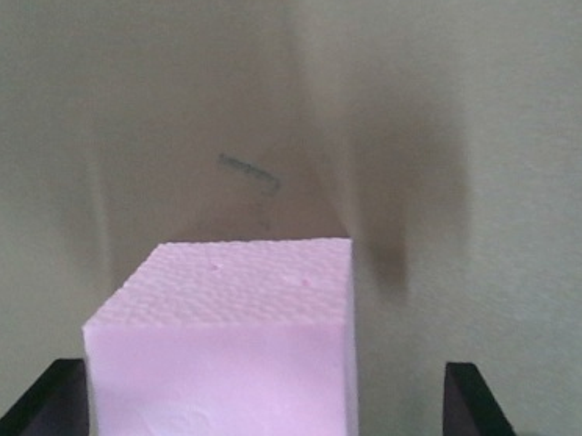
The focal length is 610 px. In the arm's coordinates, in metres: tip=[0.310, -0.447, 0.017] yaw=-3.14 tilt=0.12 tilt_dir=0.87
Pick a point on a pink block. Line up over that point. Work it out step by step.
Pink block: pixel (224, 396)
Spot straight below the gripper: (265, 396)
Error right in the image ≈ -0.003 m
Error up in the image ≈ 0.021 m
Image right, in the arm's axes = (cos(yaw), sin(yaw)) = (cos(-3.14), sin(-3.14)) = (-1.000, -0.002)
Image up, in the arm's axes = (-sin(yaw), cos(yaw)) = (0.002, -1.000)
Move = error right × image right + error up × image up = -0.003 × (-1.000, -0.002) + 0.021 × (0.002, -1.000) = (0.003, -0.021) m
New position = tip + move = (0.310, -0.447) + (0.003, -0.021) = (0.313, -0.468) m
Distance to move = √(0.003² + (-0.021)²) = 0.021 m
Lined up to begin with (within 0.02 m)? 0.021 ≥ 0.02, so no
